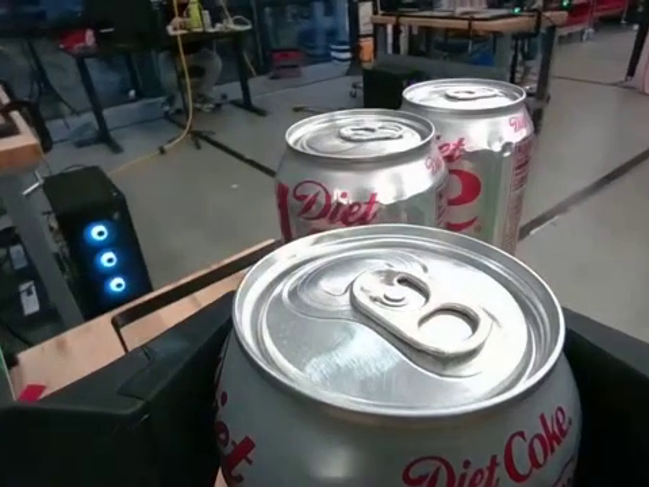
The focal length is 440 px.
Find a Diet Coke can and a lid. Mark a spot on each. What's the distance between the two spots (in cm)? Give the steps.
Diet Coke can: pixel (360, 176), depth ≈ 14.0 cm
Lid: pixel (348, 134), depth ≈ 15.8 cm
Difference across the image ≈ 1.8 cm
Depth difference = 15.8 - 14.0 = 1.8 cm
Straight-line distance = √(difference across the image² + depth difference²) = √(1.8² + 1.8²) = 2.5 cm
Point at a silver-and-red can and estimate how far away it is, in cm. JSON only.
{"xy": [475, 108], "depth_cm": 17.7}
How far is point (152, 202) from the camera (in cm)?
264.0
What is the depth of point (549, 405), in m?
0.064
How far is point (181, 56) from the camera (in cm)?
347.0
